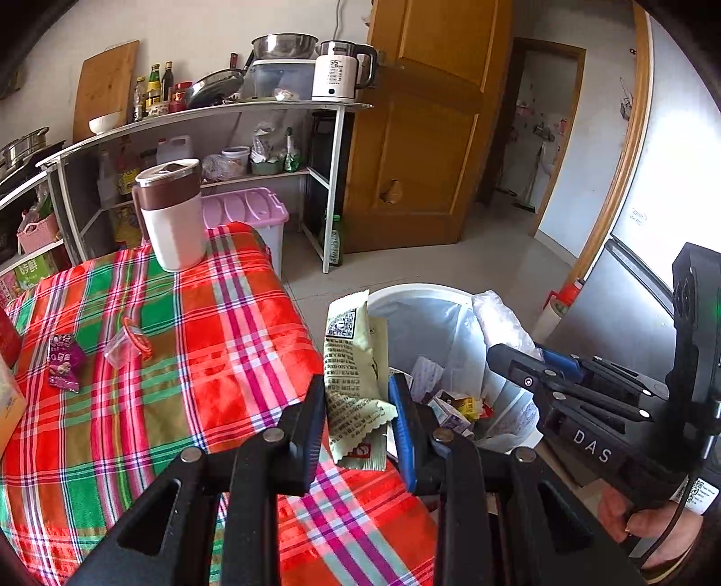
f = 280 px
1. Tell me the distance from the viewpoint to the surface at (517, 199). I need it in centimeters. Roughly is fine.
273 cm
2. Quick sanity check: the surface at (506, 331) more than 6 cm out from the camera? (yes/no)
yes
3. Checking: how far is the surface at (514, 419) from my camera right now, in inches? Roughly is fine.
11 in
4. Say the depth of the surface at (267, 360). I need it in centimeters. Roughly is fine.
23 cm
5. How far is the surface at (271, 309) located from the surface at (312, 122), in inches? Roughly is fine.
47 in
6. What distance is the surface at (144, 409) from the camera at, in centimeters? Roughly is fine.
17 cm
